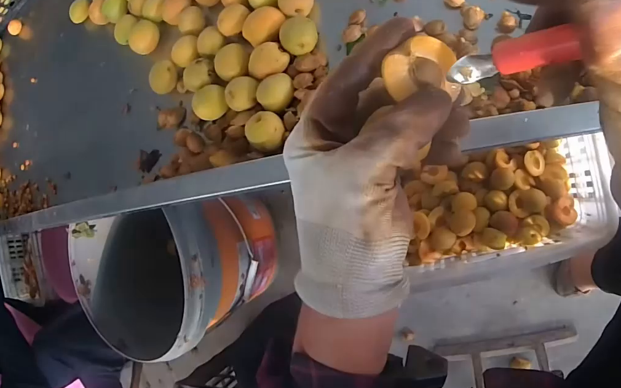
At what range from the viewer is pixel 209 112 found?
0.407m

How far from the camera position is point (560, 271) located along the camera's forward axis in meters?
0.619

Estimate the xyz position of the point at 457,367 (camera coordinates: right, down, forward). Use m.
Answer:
(0.282, 0.372, 0.688)

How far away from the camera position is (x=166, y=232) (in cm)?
49.4

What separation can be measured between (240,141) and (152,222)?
8.06 inches

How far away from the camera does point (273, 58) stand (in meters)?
0.376

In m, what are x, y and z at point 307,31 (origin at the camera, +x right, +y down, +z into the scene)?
(-0.010, -0.167, 0.369)

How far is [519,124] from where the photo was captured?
0.898 feet

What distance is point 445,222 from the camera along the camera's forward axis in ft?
1.787

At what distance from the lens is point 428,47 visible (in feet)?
0.600

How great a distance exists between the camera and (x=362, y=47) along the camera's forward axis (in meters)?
0.194

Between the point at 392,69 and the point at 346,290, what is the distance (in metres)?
0.118

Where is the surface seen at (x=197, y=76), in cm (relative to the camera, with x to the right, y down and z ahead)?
(-13.6, -12.8, 40.8)

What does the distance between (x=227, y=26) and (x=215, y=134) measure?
0.402 ft

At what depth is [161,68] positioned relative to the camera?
43.7cm
